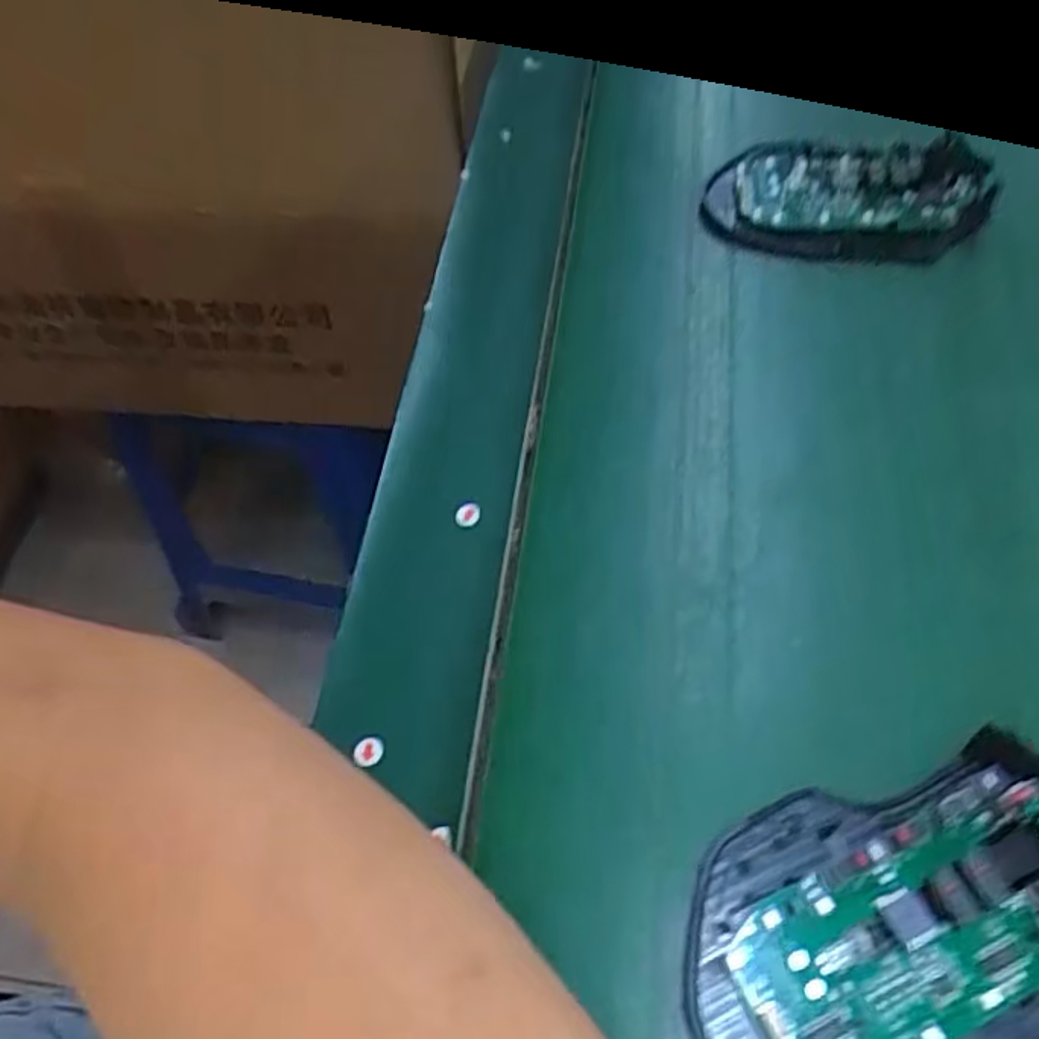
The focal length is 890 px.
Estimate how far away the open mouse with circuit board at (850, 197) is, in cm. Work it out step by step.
Opposite edges: (698, 211), (998, 193)
True size ≈ 12.9 cm
Size in the image = sqrt((998 - 698)^2 + (211 - 193)^2) = 301 px
Depth = focal length * true size / size in the image = 890 * 12.9 / 301 = 38.1 cm
